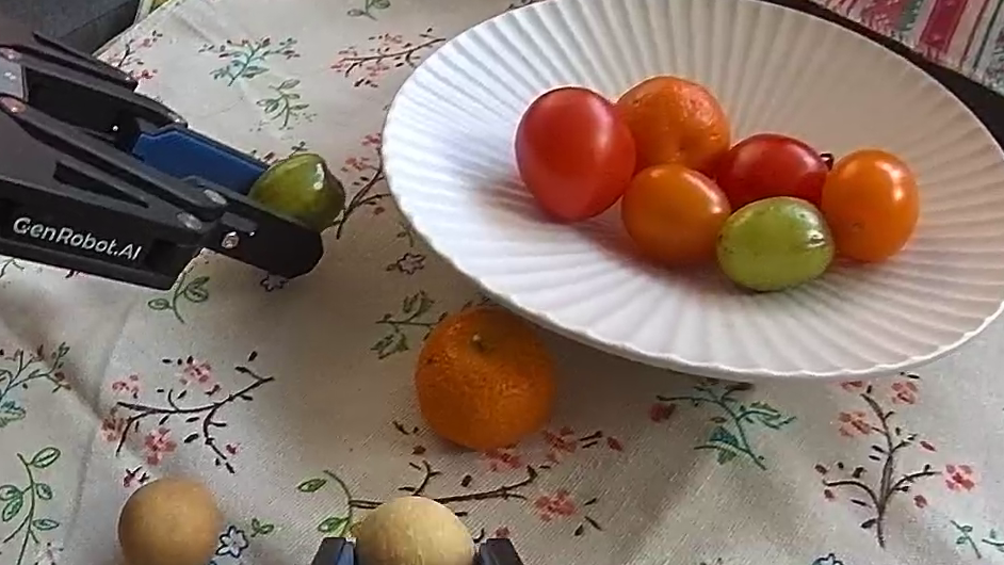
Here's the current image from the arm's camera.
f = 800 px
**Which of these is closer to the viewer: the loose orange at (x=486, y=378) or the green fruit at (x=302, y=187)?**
The loose orange

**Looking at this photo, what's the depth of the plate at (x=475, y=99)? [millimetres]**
272 millimetres

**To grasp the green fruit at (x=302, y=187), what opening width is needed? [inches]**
1.1 inches

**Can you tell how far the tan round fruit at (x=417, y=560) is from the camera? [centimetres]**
14.0 centimetres

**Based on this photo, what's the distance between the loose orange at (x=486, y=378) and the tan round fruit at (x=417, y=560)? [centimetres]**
6.7 centimetres

